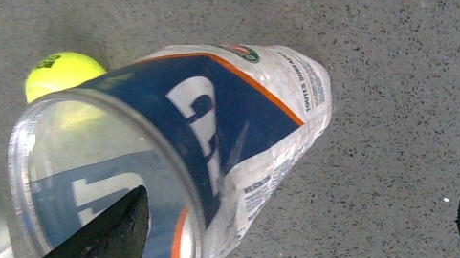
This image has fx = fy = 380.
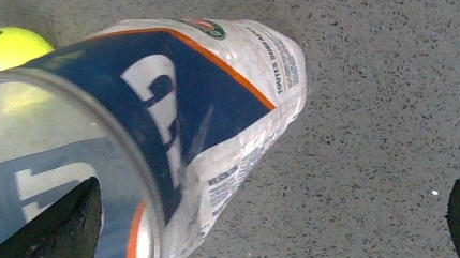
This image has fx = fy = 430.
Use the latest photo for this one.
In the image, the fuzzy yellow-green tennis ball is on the left.
